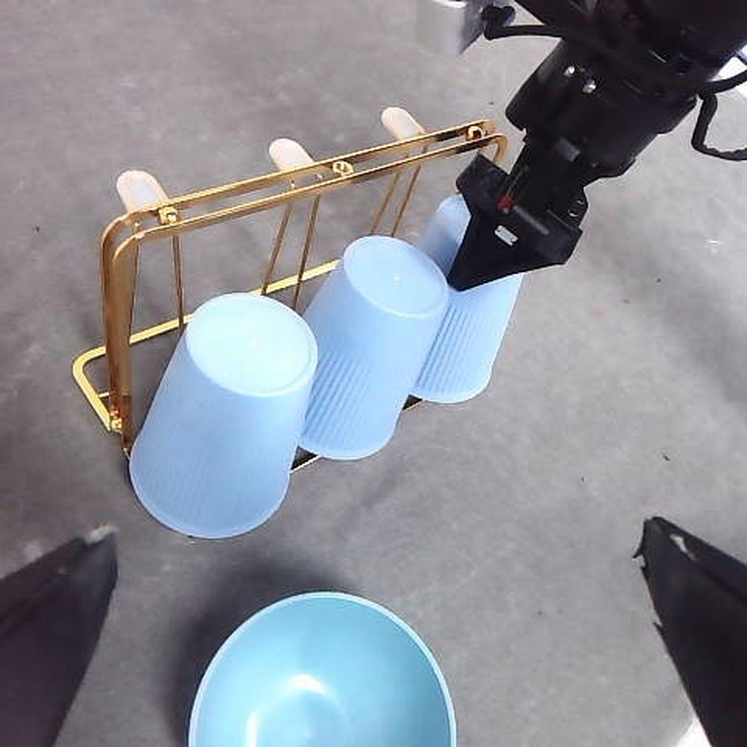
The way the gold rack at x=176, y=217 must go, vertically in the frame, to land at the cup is down.
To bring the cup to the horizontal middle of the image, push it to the right.
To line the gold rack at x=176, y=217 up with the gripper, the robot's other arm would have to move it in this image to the right.
